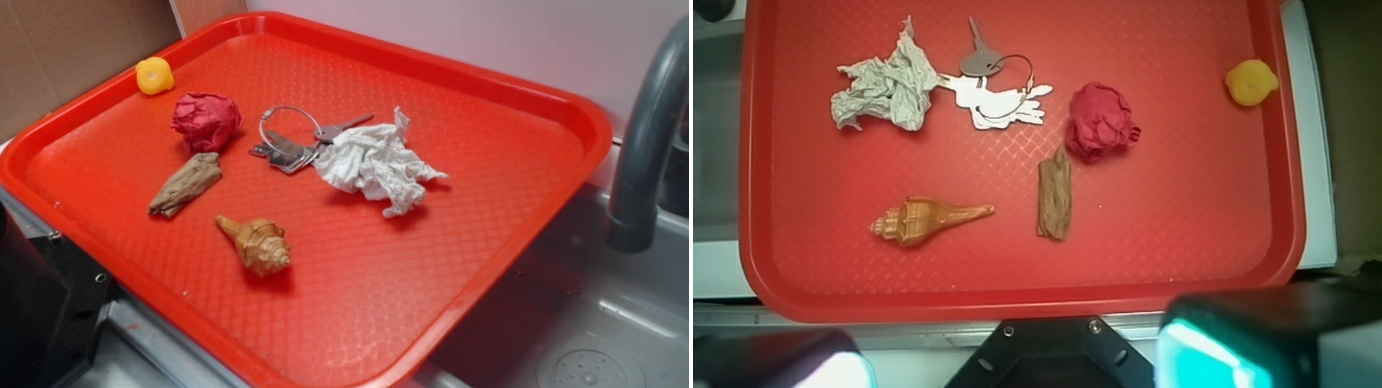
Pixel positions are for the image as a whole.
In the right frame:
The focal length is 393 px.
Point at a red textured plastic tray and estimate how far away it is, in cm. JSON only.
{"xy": [1015, 305], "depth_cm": 25.8}
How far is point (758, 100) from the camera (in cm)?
26.8
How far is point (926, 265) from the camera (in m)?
0.272
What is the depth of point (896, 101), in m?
0.255
